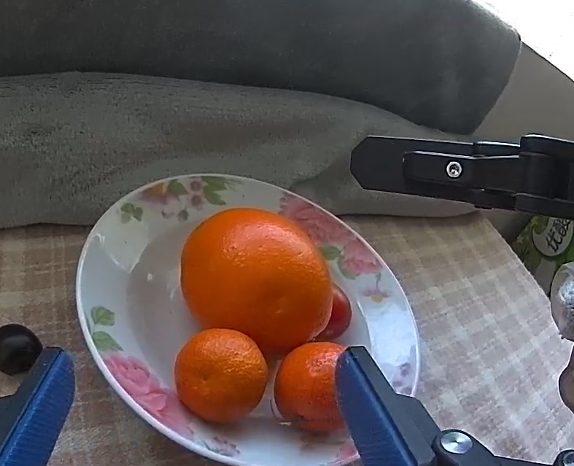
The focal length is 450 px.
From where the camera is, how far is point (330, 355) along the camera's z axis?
17.7 cm

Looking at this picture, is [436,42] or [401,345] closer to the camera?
[401,345]

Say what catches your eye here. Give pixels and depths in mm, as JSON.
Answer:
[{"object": "floral white plate", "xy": [134, 304], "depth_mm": 200}, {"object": "grey blanket", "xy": [67, 41], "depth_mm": 211}]

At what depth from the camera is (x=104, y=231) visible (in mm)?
205

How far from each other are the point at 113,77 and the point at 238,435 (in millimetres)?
198

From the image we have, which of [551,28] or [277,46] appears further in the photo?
[551,28]

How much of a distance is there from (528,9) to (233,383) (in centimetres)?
193.4

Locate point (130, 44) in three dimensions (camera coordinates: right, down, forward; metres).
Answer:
(-0.087, -0.110, 0.232)

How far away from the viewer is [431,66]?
356mm

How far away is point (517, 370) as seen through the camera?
310 millimetres

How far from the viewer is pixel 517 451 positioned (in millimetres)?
248

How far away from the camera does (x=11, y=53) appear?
19.7 centimetres

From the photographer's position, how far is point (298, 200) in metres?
0.287

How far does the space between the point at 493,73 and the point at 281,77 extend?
235 millimetres

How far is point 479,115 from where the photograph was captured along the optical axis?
435 mm

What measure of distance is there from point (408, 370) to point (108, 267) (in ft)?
0.523

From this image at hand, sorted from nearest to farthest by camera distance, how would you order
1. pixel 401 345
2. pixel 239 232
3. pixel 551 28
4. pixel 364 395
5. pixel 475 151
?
pixel 364 395 → pixel 475 151 → pixel 239 232 → pixel 401 345 → pixel 551 28

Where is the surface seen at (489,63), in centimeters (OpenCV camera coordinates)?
(20.1, -15.9, 38.1)
